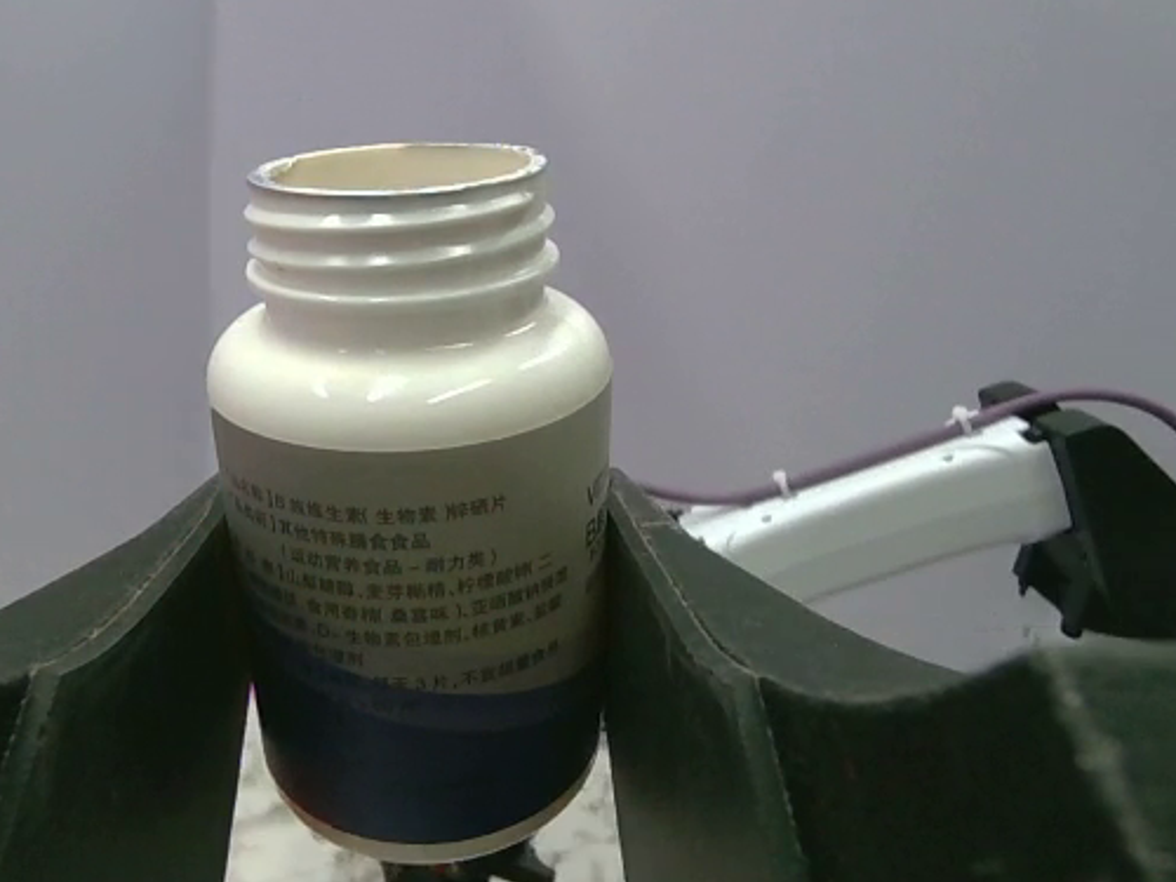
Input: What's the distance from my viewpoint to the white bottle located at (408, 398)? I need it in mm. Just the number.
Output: 93
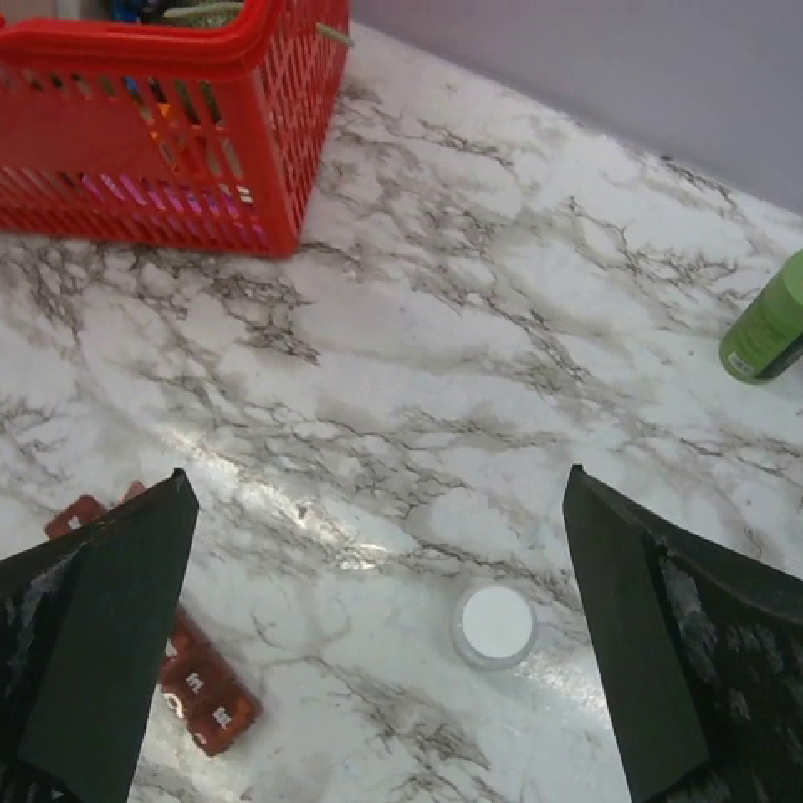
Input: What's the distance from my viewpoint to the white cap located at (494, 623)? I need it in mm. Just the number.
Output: 358
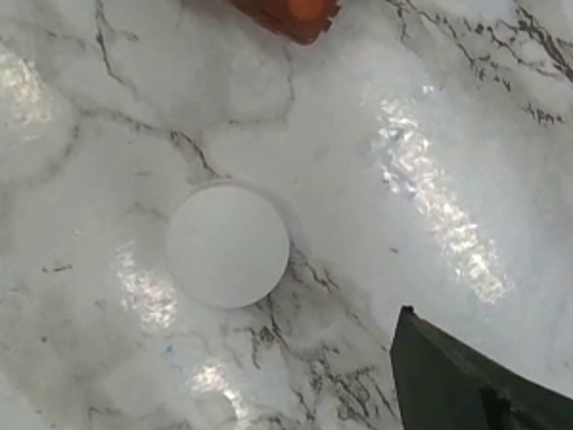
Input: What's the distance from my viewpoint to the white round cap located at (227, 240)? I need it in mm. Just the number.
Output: 233
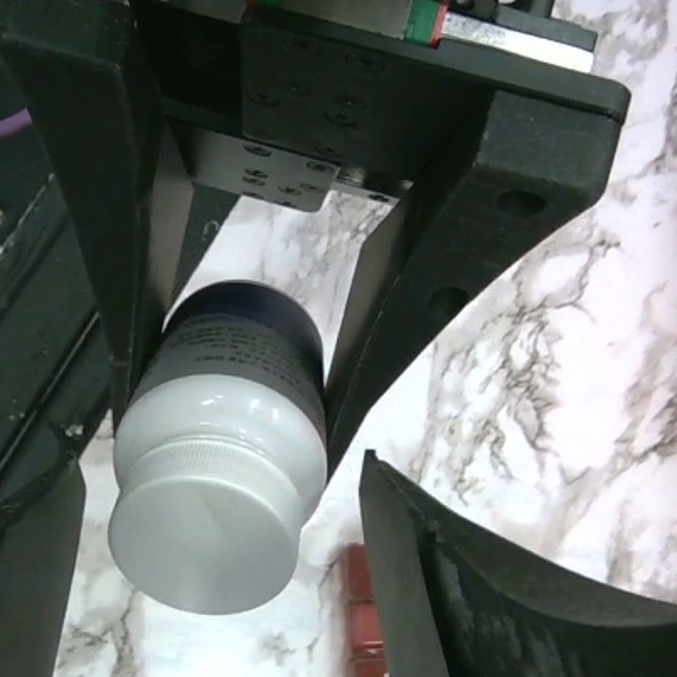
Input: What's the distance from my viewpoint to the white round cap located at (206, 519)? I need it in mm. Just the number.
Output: 127
